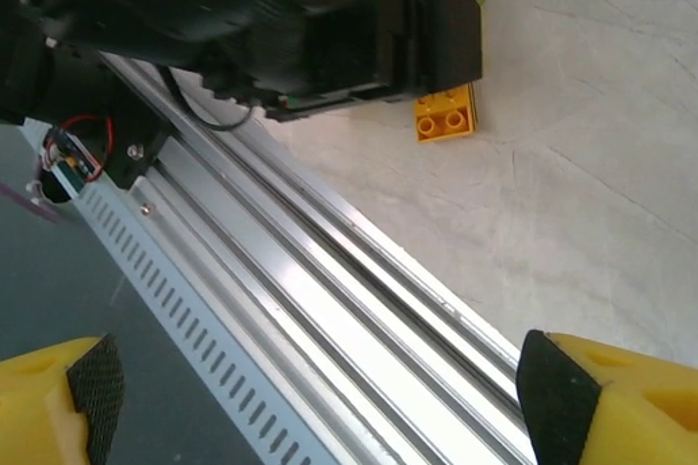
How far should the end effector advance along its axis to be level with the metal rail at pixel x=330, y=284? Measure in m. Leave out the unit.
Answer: 0.197
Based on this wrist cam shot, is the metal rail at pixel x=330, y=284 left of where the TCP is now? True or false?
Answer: False.
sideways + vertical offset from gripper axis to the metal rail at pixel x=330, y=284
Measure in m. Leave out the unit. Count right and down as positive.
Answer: [0.010, 0.142]
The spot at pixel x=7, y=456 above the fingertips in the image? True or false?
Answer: False.
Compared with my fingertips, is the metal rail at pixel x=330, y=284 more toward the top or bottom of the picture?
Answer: Top.
